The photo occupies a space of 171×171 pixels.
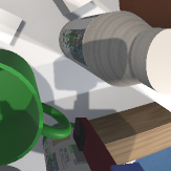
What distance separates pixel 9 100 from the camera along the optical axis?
0.21m

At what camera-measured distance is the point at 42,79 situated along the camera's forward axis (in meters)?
0.22

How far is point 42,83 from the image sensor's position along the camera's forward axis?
0.22 meters

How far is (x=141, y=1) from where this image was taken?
0.587 feet

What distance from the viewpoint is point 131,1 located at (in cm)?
19.5

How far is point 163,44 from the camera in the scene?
0.263ft
